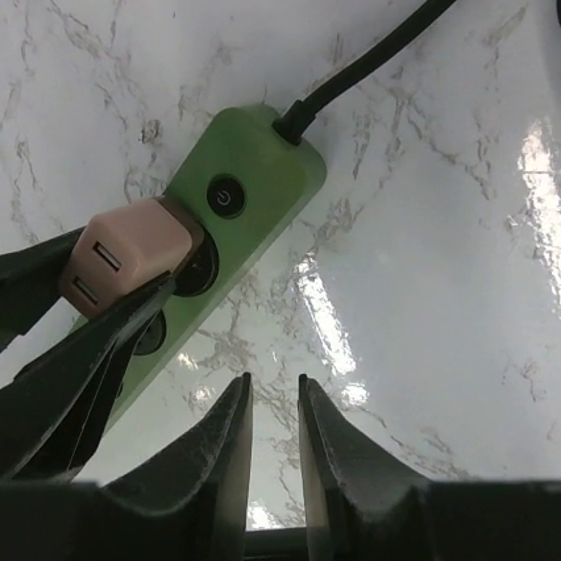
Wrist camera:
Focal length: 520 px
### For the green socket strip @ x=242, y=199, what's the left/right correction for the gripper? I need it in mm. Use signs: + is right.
-12

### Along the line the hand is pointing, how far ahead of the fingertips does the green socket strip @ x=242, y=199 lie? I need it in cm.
8.6

